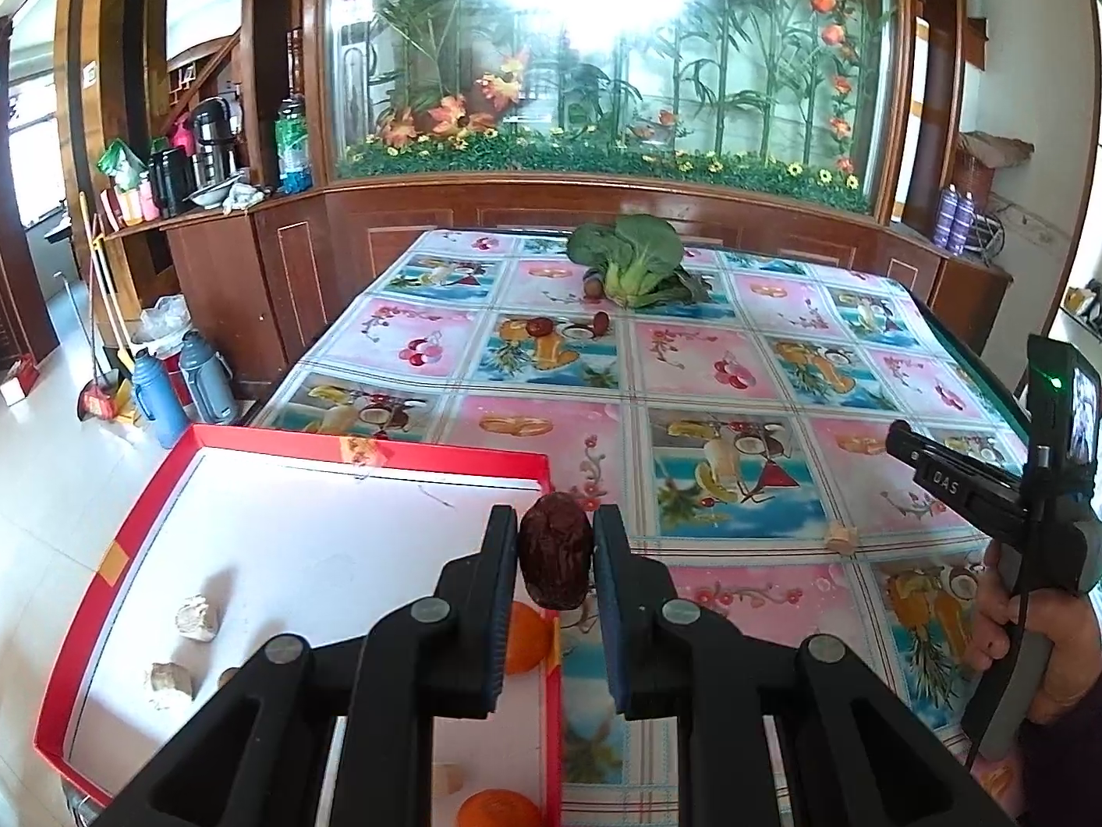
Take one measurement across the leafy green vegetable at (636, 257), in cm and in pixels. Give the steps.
Real span ≈ 10.3 cm
Opposite edges: (632, 214), (641, 307)
Span in the image = √((641 − 632)² + (307 − 214)²) = 93 px
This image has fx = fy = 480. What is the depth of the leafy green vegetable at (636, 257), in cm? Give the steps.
Distance from the camera = focal length × real span / span in the image = 480 × 10.3 / 93 = 53.2 cm
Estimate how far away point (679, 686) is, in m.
0.065
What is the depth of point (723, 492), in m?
0.307
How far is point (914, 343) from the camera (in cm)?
50.8
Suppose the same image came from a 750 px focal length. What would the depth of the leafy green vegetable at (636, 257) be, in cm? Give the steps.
Distance from the camera = focal length × real span / span in the image = 750 × 10.3 / 93 = 83.1 cm
